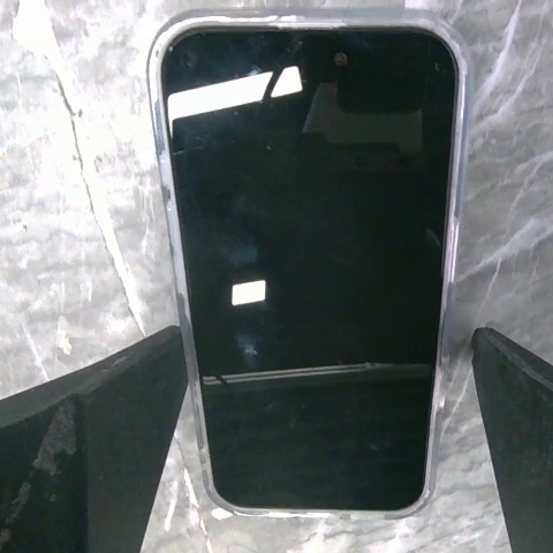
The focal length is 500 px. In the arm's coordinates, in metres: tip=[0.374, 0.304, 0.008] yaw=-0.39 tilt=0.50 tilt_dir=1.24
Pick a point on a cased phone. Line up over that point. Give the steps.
Cased phone: pixel (309, 100)
Going straight down, the gripper lands at: (328, 336)
Offset right in the picture ≈ -0.004 m
Offset up in the picture ≈ 0.067 m
Picture right, in the arm's axes = (cos(yaw), sin(yaw)) = (cos(-0.39), sin(-0.39)) = (0.925, -0.380)
Picture up, in the arm's axes = (-sin(yaw), cos(yaw)) = (0.380, 0.925)
Move = offset right · picture right + offset up · picture up = -0.004 · (0.925, -0.380) + 0.067 · (0.380, 0.925) = (0.022, 0.063) m
New position = tip + move = (0.374, 0.304) + (0.022, 0.063) = (0.396, 0.367) m
Distance to move = √(0.022² + 0.063²) = 0.067 m
Lined up before moving (within 0.02 m)? 0.067 ≥ 0.02, so no
